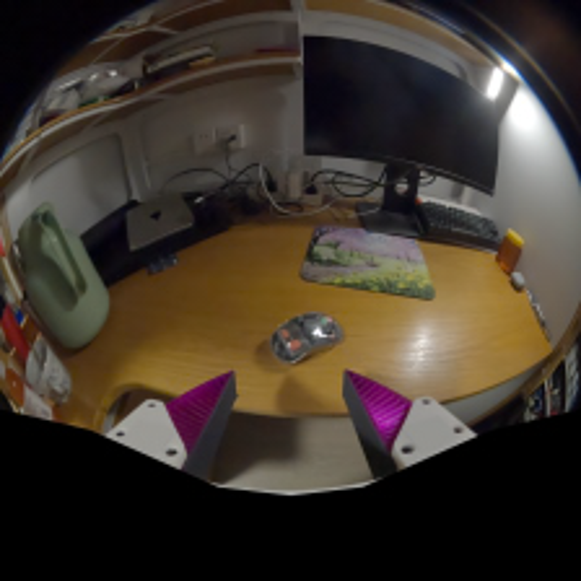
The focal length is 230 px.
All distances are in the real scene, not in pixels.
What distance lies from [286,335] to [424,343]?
8.44 inches

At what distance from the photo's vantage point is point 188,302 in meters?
0.37

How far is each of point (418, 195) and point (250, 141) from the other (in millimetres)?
587

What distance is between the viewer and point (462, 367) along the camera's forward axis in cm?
26.2

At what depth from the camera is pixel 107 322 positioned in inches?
12.99

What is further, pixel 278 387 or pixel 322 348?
pixel 322 348

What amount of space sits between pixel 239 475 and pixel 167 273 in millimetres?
900

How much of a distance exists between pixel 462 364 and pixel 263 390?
12.12 inches

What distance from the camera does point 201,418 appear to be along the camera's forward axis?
9.2 centimetres

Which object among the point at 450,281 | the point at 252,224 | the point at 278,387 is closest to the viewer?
the point at 278,387

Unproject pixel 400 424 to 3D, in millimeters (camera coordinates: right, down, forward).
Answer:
(51, 62, 82)

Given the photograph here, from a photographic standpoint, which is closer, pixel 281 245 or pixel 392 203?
pixel 281 245

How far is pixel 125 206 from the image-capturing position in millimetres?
537

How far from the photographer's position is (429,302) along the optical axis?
0.36 meters

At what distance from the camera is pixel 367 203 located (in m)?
0.64

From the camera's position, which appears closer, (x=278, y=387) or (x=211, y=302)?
(x=278, y=387)

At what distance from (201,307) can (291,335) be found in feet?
0.57

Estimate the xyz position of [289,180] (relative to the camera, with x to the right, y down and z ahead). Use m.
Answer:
(-0.005, -0.294, 0.562)

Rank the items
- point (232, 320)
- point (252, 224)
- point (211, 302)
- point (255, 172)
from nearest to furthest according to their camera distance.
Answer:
point (232, 320), point (211, 302), point (252, 224), point (255, 172)

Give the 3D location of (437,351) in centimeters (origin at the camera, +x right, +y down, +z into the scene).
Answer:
(22.7, 9.6, 29.0)

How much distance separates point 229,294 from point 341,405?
0.26 meters

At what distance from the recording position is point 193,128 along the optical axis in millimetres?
578

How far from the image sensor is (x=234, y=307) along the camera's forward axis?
36.5 centimetres
